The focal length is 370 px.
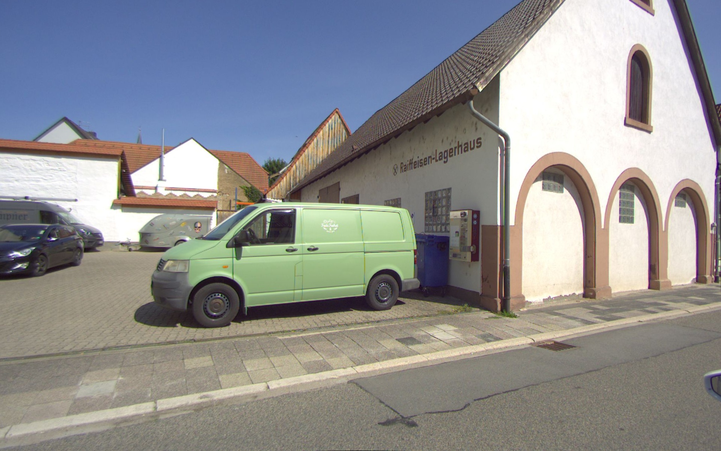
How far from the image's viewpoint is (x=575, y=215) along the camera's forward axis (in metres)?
8.97

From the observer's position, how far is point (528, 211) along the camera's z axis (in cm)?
805

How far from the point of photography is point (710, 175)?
15377 millimetres

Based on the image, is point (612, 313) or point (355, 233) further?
point (612, 313)

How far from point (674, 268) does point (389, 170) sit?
970cm

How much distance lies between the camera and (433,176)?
919 cm

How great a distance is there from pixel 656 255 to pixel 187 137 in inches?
1485

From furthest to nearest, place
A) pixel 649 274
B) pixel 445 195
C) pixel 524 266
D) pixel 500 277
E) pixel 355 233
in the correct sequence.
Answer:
pixel 649 274 → pixel 445 195 → pixel 524 266 → pixel 500 277 → pixel 355 233

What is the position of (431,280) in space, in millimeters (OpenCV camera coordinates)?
(1547, 1138, 8387)

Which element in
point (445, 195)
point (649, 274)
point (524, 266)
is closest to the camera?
point (524, 266)

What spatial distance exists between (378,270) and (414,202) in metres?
3.45

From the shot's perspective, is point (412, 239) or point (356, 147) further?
point (356, 147)

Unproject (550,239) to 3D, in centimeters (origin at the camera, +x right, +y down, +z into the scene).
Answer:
(429, 25, 847)

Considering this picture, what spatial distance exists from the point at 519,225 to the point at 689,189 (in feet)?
27.9

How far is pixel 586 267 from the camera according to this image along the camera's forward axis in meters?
9.05

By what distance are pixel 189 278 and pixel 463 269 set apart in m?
5.37

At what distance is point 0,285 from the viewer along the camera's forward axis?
8.83m

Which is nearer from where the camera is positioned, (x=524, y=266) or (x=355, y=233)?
(x=355, y=233)

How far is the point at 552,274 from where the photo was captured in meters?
8.52

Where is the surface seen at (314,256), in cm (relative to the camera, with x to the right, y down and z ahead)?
(-84, 47, 630)

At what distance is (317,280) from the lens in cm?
635

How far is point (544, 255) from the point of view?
27.4 ft

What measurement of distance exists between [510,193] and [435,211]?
2087 mm
